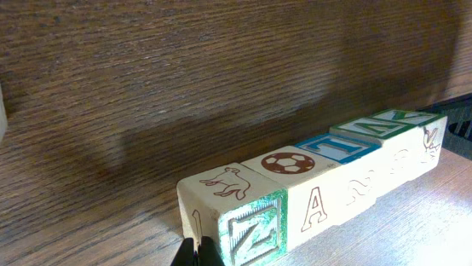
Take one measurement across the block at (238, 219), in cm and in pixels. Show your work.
Actual size ≈ 4.1 cm
Endpoints: (183, 229), (286, 212)
Apparent size = √((286 − 183)² + (229 − 212)²) = 104 px
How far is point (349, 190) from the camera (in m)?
0.119
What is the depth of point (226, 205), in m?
0.092
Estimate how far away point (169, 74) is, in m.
0.097
